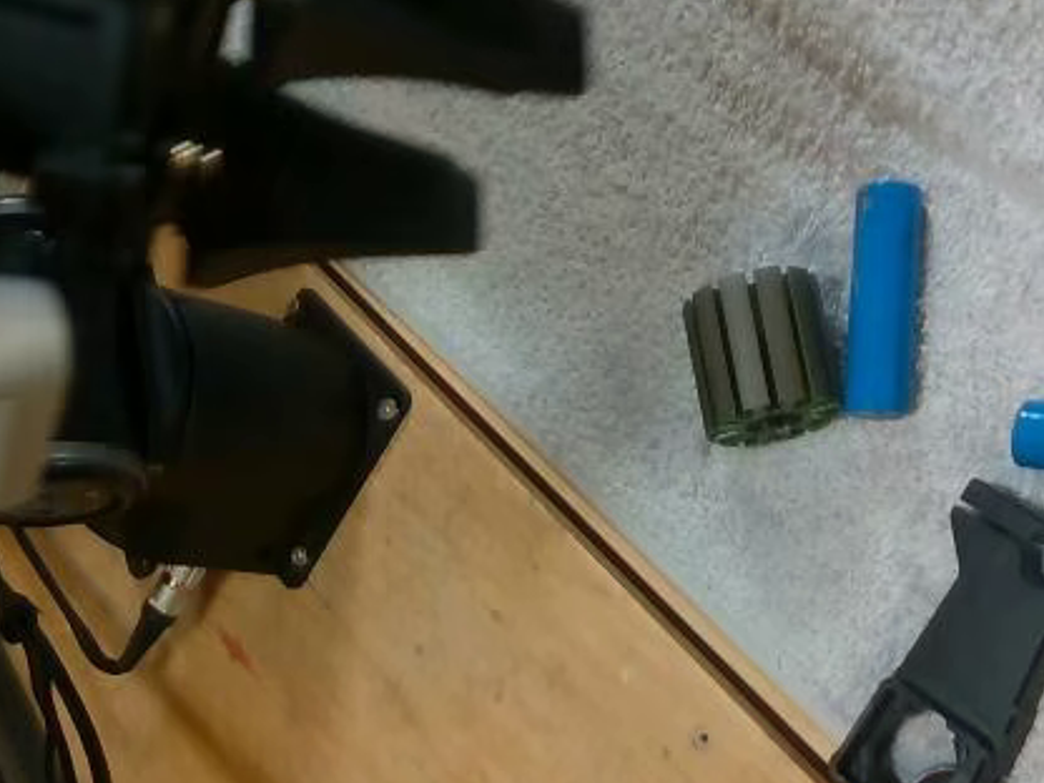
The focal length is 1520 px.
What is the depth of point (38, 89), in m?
0.28
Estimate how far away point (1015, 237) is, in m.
0.42
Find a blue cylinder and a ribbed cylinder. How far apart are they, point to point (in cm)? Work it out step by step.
Blue cylinder: at (882, 297), depth ≈ 42.8 cm
Ribbed cylinder: at (766, 350), depth ≈ 43.0 cm
Difference in the image plane ≈ 3.5 cm
Depth difference = 43.0 - 42.8 = 0.2 cm
Straight-line distance = √(difference in the image plane² + depth difference²) = √(3.5² + 0.2²) = 3.5 cm
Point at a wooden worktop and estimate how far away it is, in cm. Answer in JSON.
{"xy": [493, 724], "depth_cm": 52.6}
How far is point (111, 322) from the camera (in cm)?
49.6
